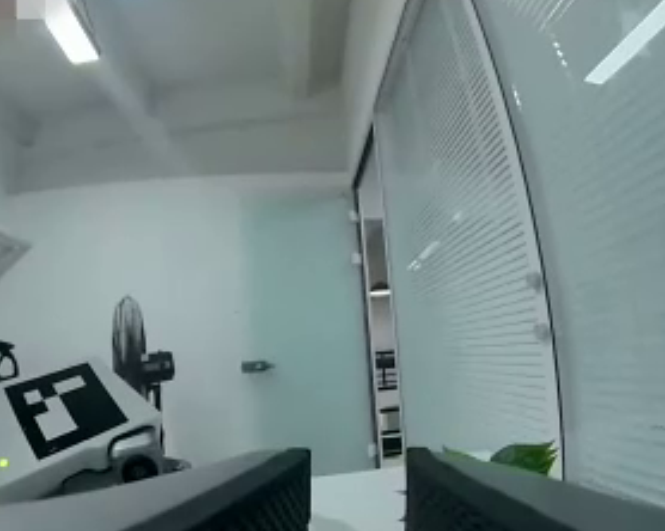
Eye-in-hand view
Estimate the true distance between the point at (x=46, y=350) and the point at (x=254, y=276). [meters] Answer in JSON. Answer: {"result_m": 1.68}
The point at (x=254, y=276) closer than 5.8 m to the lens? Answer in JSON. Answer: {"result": true}
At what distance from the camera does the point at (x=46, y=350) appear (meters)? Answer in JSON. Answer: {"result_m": 2.30}
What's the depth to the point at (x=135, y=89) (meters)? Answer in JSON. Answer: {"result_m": 2.68}
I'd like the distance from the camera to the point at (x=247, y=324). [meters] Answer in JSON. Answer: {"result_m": 2.43}
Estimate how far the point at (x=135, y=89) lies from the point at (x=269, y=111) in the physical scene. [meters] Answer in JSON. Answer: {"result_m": 1.14}
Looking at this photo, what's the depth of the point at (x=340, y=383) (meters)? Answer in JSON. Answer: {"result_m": 2.36}
